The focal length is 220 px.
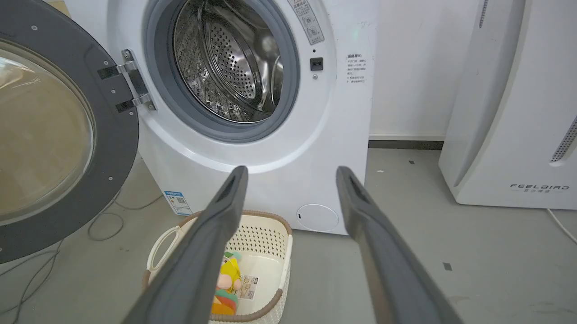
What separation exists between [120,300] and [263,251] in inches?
15.54

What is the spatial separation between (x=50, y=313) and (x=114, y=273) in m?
0.172

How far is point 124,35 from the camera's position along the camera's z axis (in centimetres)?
45.1

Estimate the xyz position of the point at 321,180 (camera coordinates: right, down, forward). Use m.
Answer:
(0.080, 0.050, 0.516)

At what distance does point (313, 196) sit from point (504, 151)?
1.600 ft

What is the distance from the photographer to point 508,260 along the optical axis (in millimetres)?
519

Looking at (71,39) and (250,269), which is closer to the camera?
(71,39)

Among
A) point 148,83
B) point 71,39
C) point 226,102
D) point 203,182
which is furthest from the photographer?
point 226,102

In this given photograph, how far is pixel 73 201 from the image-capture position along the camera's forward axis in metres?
0.431

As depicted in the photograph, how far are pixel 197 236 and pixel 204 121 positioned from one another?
0.523 meters

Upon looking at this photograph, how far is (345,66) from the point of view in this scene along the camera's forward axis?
0.366 meters

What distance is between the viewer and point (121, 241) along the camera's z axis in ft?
2.398

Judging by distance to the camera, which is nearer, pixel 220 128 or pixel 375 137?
pixel 220 128

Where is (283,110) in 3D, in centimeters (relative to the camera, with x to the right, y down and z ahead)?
(-0.8, -10.0, 45.9)

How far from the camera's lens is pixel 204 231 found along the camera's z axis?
73mm

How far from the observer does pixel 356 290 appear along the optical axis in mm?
516

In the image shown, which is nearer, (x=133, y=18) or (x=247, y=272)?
(x=133, y=18)

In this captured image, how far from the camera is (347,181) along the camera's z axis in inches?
3.87

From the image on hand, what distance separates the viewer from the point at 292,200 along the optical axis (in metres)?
0.576

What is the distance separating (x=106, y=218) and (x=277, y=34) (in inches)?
36.86

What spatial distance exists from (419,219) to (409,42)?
0.584m

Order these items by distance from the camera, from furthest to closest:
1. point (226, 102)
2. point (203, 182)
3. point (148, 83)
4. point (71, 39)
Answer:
point (226, 102) > point (203, 182) > point (148, 83) > point (71, 39)

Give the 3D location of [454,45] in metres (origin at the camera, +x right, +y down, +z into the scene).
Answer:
(0.552, -0.375, 0.710)
